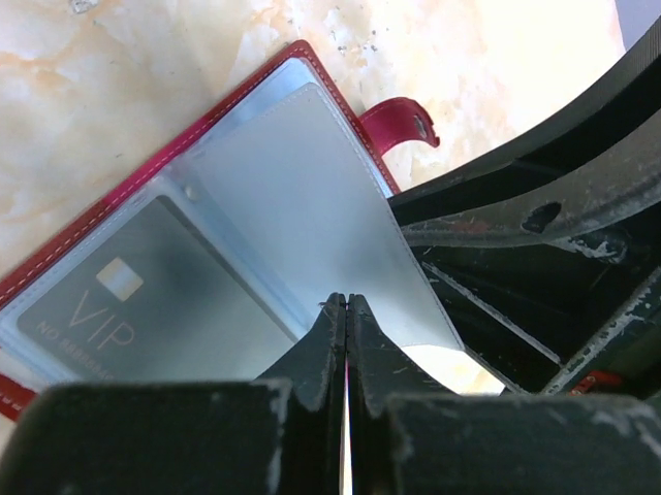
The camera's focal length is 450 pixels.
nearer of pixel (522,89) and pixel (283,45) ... pixel (283,45)
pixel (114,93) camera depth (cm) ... 14.0
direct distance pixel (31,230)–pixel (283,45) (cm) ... 11.2
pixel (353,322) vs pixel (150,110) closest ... pixel (353,322)
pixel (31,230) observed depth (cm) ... 12.6
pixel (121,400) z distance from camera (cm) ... 3.3
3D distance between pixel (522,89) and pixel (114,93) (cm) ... 25.7
